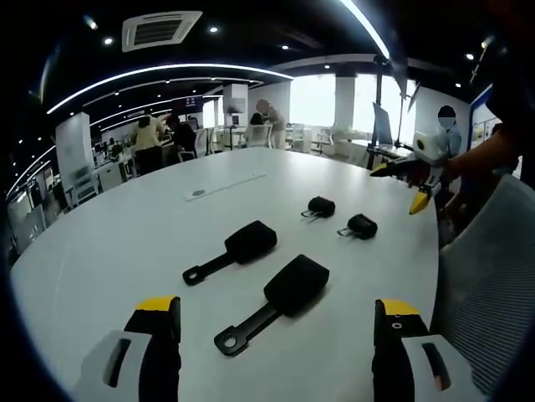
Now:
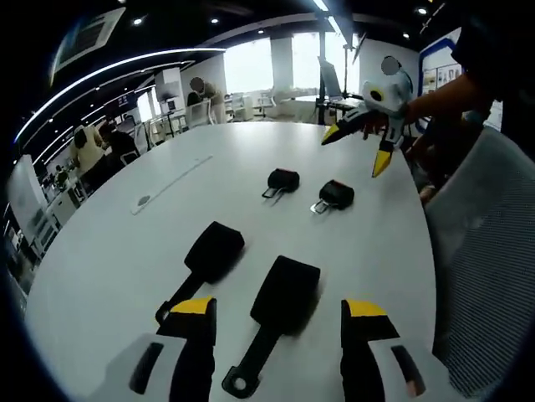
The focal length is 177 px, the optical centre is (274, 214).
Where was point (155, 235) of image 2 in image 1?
[202, 220]
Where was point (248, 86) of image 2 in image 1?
[310, 120]
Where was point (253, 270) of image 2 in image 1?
[277, 264]
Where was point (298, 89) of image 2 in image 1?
[356, 131]
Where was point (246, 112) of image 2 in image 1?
[304, 145]
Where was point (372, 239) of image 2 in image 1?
[382, 267]
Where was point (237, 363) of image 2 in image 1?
[237, 324]
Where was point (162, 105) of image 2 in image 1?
[226, 118]
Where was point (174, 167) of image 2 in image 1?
[230, 174]
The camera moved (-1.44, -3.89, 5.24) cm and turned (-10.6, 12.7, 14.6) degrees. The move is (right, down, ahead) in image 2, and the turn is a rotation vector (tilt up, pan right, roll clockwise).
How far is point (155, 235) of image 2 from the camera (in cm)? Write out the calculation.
Same point in image 1: (202, 220)
Lens distortion: too large to triangulate
Estimated depth ≈ 26.5 cm
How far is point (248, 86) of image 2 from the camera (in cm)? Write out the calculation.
Same point in image 1: (310, 120)
Lens distortion: too large to triangulate
Estimated depth ≈ 358.7 cm
